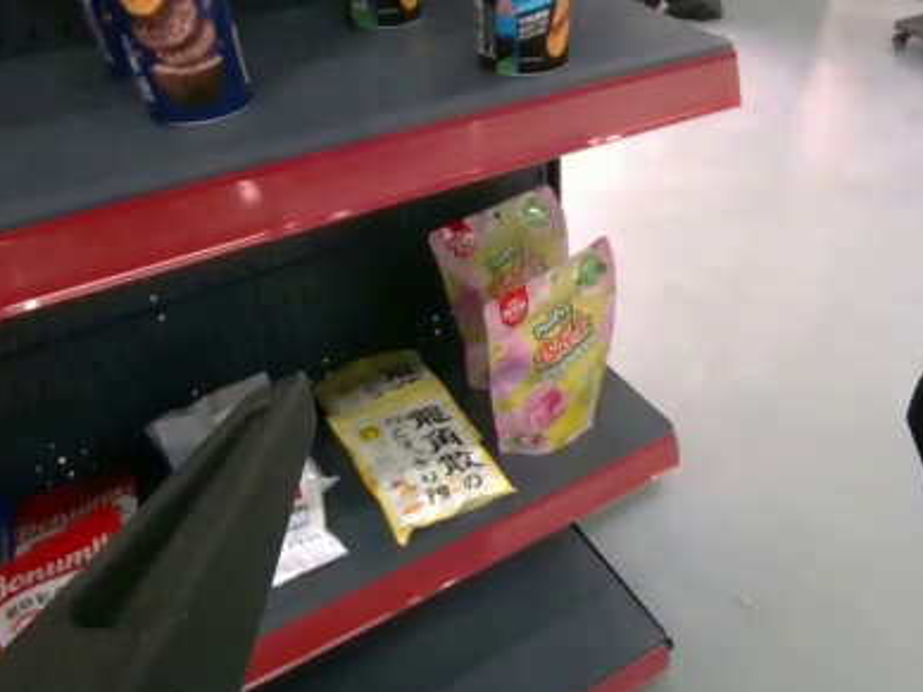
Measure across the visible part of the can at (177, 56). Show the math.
Physical size ≈ 6.1 cm
Edge pixels: (132, 68), (236, 42)
Apparent size = √((236 − 132)² + (68 − 42)²) = 107 px
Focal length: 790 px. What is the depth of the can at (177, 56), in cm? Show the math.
Depth = focal length × physical size ÷ apparent size = 790 × 6.1 ÷ 107 = 45.0 cm
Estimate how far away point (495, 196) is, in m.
0.922
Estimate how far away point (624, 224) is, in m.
2.126
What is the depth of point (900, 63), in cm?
285.0
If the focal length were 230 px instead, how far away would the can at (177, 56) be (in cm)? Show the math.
Depth = focal length × physical size ÷ apparent size = 230 × 6.1 ÷ 107 = 13.1 cm
